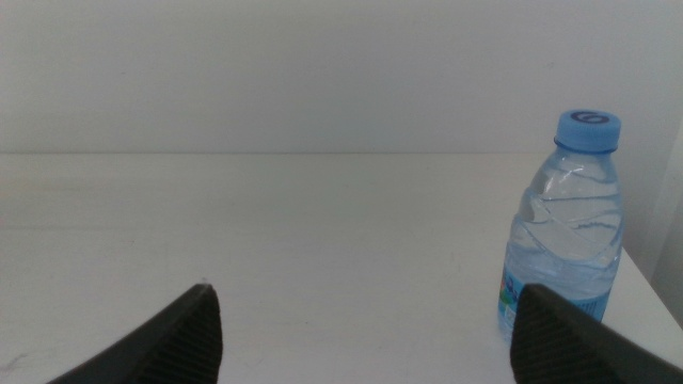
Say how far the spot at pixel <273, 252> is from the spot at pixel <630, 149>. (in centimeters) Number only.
47.4

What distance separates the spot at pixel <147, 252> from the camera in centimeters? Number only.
43.2

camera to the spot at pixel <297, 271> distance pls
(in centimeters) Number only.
40.8

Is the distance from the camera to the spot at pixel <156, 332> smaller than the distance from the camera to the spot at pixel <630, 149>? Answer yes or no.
Yes

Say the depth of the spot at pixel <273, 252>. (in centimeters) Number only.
43.2

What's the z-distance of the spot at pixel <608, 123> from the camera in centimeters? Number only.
25.2

